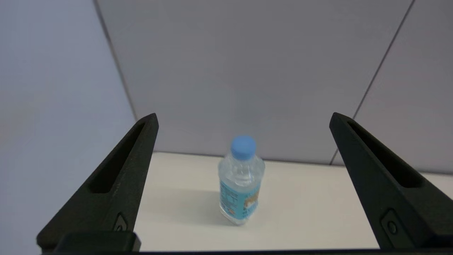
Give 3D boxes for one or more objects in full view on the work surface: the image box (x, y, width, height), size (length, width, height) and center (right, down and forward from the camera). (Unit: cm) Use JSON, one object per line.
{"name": "clear plastic water bottle", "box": [218, 136, 47, 89], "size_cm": [6.4, 4.6, 17.6], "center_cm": [2.1, 9.6, 34.7]}

